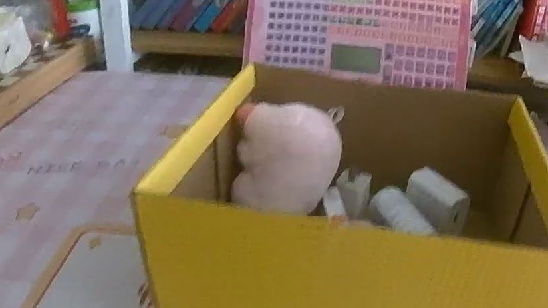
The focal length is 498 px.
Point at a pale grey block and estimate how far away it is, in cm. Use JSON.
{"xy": [438, 198], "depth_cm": 40.4}
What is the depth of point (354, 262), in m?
0.249
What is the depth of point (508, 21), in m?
0.711
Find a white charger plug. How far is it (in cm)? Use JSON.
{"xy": [351, 183], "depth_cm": 43.7}
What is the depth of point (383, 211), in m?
0.409
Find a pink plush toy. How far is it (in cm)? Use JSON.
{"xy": [287, 156], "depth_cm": 37.6}
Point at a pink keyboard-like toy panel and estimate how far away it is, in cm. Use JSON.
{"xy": [361, 17], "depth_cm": 67.1}
